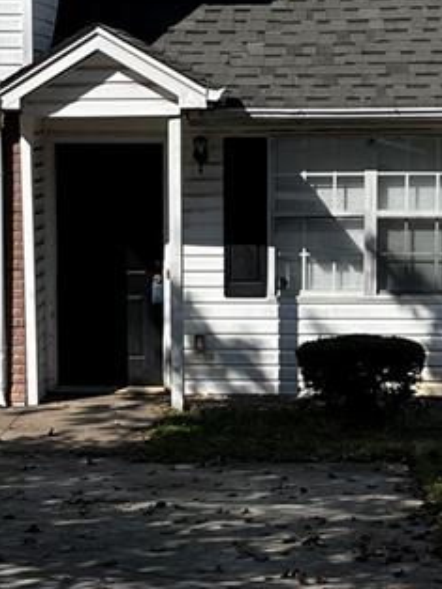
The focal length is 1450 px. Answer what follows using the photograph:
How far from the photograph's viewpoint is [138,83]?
43.9 feet

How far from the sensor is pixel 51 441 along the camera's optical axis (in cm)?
1259

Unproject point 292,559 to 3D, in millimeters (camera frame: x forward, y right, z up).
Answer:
(8884, 436, -1623)

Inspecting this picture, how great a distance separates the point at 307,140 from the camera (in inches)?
569

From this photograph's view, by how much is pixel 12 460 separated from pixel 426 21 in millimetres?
6269

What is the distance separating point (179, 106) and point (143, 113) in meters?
0.35

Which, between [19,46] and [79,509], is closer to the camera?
[79,509]

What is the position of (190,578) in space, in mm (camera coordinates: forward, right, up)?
(8469, -177, -1663)

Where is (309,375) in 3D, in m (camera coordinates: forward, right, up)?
(13.17, 0.80, -0.73)

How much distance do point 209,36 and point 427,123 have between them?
2.37 m

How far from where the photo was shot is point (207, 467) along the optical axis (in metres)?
11.7

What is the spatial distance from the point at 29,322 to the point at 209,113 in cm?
269

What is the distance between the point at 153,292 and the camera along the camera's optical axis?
14828mm

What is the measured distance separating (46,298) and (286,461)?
12.1 feet

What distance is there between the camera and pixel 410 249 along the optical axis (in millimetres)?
14564

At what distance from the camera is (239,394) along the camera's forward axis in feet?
47.8

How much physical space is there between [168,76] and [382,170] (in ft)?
8.54

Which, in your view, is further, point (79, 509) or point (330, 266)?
point (330, 266)

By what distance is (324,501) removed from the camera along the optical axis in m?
10.4

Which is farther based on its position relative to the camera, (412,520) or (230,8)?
(230,8)

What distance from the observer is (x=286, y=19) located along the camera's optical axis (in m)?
14.8
